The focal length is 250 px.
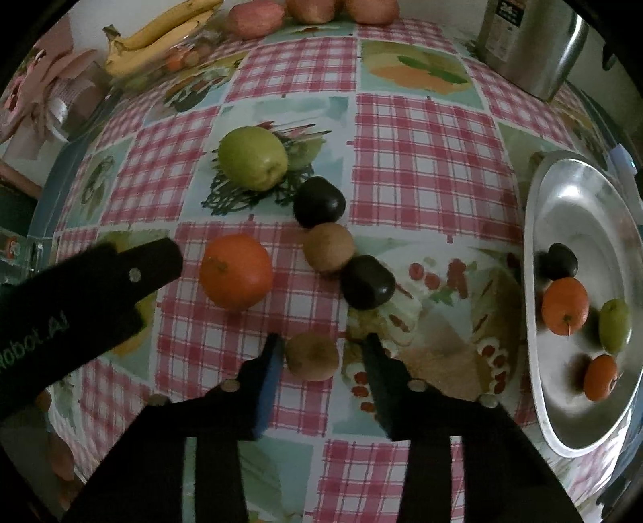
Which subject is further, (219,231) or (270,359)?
(219,231)

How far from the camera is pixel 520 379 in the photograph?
0.106 m

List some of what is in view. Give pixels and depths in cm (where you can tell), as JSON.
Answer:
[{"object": "green apple", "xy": [252, 157], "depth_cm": 12.1}, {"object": "tray orange", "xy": [565, 305]}, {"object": "tall shiny steel jug", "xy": [530, 40]}, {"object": "big orange", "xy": [237, 271], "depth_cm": 11.0}, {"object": "silver tray", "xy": [579, 193]}]

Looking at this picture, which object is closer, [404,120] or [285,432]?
[285,432]

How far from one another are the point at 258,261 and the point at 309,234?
0.028 m

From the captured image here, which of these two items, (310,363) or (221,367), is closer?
(310,363)

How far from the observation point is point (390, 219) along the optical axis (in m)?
0.136

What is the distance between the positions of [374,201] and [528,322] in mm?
109

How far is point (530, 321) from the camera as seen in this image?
85 millimetres

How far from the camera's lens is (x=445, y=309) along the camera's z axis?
12.3cm

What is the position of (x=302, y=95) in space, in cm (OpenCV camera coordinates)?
(-1.5, -14.9, 16.4)

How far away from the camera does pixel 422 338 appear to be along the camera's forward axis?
122 mm

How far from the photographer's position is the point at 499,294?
0.119m

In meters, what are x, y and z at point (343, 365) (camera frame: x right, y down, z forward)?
(0.012, 0.047, 0.125)

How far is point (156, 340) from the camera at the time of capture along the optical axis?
14.0cm

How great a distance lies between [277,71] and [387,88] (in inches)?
4.23

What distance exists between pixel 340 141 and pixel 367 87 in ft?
0.229

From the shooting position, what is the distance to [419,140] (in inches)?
5.64
